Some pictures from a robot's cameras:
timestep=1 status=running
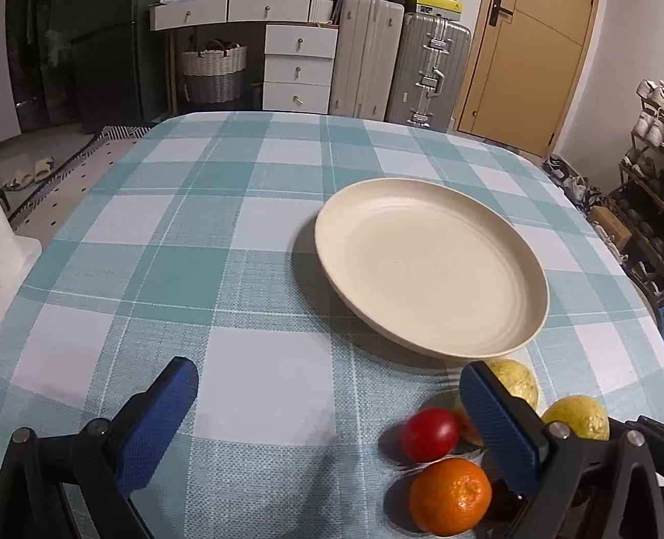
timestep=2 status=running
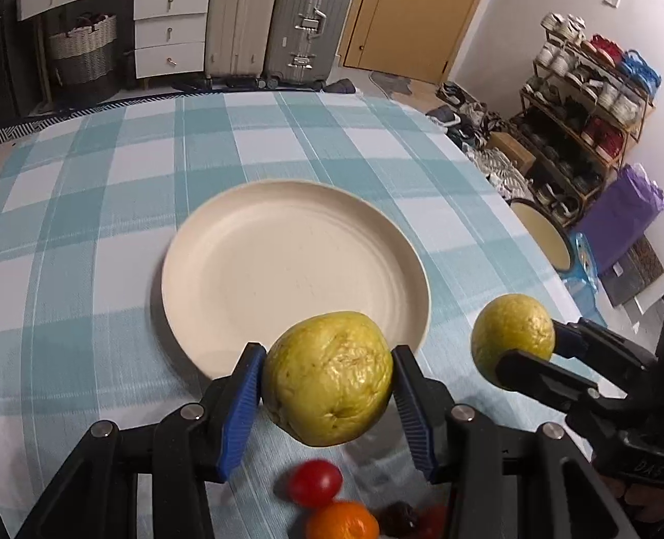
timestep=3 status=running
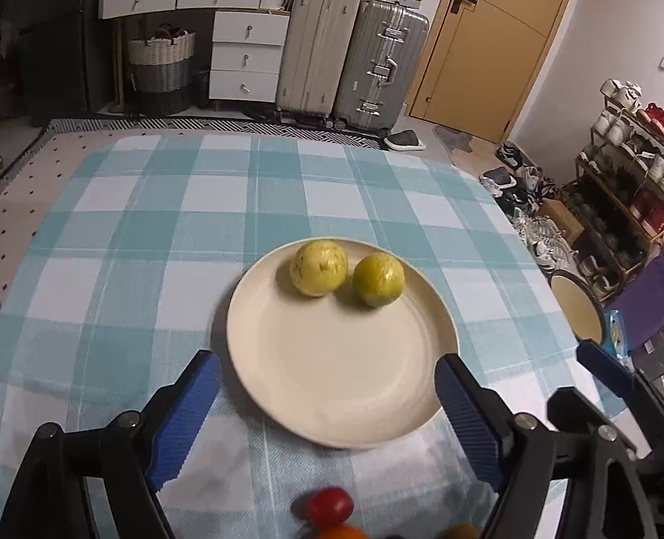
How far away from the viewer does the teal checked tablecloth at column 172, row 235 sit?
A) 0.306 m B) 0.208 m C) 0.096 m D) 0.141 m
A) 0.306 m
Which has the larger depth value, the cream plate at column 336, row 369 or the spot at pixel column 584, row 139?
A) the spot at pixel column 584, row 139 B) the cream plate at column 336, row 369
A) the spot at pixel column 584, row 139
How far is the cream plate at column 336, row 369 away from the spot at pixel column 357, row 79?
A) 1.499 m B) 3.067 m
A) 1.499 m
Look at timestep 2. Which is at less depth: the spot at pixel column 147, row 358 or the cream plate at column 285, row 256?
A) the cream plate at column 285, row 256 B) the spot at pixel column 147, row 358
B) the spot at pixel column 147, row 358
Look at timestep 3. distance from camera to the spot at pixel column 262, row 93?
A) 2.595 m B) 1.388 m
B) 1.388 m
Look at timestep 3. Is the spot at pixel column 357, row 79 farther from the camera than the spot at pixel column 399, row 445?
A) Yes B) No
A) Yes
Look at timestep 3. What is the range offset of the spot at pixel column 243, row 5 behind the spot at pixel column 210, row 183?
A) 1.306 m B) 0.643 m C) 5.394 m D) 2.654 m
B) 0.643 m
